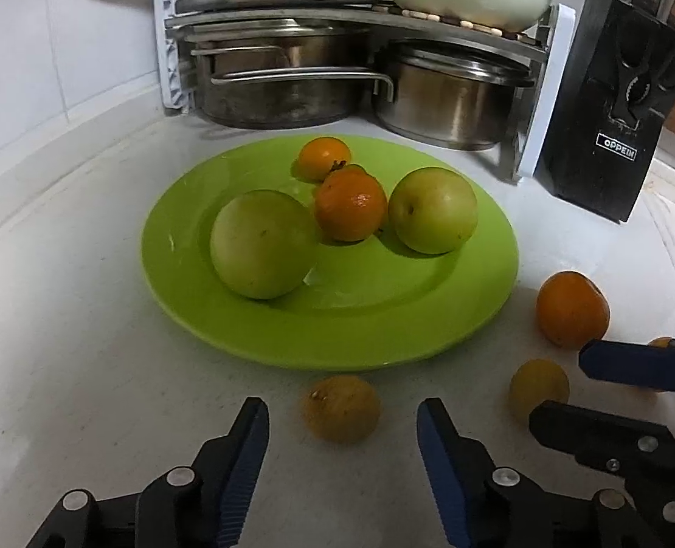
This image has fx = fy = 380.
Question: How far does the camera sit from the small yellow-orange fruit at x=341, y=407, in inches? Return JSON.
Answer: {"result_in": 4.8}

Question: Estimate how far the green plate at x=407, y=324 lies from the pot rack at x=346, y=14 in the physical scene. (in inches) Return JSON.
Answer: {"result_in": 10.2}

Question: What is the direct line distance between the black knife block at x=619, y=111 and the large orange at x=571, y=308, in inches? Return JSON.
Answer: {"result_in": 8.6}

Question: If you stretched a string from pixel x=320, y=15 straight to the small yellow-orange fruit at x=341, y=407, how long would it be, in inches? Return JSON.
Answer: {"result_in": 11.9}

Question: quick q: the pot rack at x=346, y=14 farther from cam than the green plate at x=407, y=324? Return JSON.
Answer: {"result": true}

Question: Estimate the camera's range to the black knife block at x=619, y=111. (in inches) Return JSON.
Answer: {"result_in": 9.1}

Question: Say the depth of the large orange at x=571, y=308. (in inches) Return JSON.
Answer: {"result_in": 6.0}

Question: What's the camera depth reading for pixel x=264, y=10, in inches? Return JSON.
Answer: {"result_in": 10.7}

